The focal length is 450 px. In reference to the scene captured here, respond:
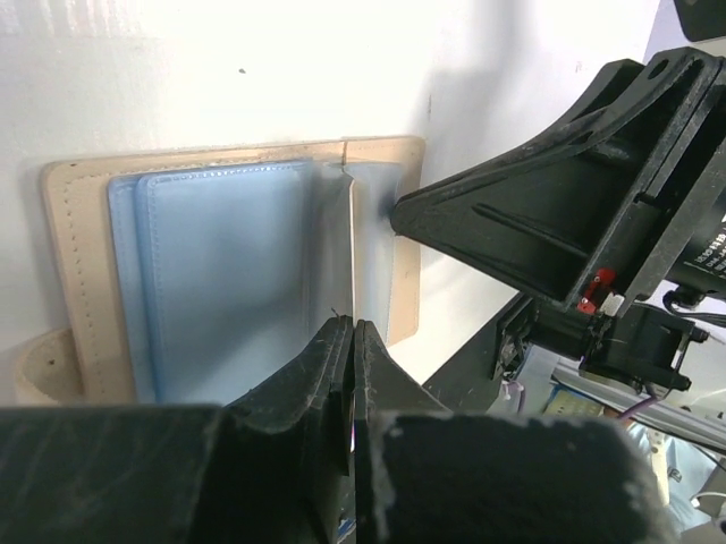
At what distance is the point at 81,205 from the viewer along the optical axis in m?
0.105

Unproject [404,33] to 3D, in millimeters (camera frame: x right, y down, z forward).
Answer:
(15, -99, 179)

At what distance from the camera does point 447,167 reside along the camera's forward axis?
0.795ft

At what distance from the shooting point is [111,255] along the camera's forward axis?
0.375 ft

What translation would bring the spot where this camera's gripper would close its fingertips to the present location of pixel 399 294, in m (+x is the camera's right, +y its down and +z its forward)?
(0.022, -0.007, 0.091)

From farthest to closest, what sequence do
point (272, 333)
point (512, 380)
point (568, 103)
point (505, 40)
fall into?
1. point (512, 380)
2. point (568, 103)
3. point (505, 40)
4. point (272, 333)

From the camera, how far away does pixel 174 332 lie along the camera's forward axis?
0.439 ft

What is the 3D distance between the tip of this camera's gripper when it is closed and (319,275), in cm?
3.6

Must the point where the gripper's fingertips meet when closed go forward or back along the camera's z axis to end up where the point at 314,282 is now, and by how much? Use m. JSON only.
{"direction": "forward", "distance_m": 0.029}

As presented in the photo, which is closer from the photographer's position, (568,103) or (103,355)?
(103,355)

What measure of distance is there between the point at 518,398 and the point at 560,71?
41.6cm

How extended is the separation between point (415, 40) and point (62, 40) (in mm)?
136

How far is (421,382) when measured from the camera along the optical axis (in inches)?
12.49

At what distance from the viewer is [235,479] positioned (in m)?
0.035

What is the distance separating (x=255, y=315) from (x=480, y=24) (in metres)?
0.183

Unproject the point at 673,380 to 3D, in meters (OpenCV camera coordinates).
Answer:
(0.268, 0.091, 0.385)

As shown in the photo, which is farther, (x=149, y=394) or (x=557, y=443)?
(x=149, y=394)

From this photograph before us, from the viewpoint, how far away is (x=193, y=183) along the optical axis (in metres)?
0.124

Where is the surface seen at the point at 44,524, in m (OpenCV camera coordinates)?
(-0.021, 0.016, 0.029)

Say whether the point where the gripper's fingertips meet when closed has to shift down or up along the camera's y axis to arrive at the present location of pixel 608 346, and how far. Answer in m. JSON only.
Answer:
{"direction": "down", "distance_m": 0.051}

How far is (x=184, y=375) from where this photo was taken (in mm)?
141

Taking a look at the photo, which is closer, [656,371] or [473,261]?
[473,261]

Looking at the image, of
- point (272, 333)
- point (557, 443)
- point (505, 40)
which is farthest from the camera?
point (505, 40)

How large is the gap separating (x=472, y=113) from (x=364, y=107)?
97 millimetres

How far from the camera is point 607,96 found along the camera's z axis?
0.607 feet

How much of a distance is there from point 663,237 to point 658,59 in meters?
0.066

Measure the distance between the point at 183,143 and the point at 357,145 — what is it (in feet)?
0.244
